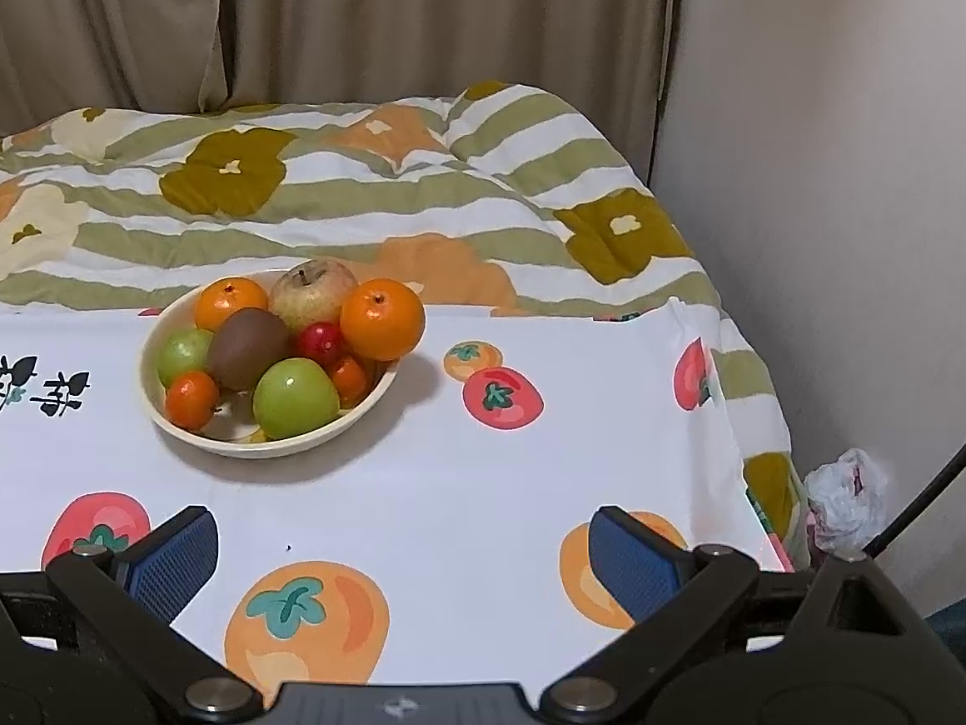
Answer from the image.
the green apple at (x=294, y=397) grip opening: 5.5 centimetres
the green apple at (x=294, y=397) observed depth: 39.0 centimetres
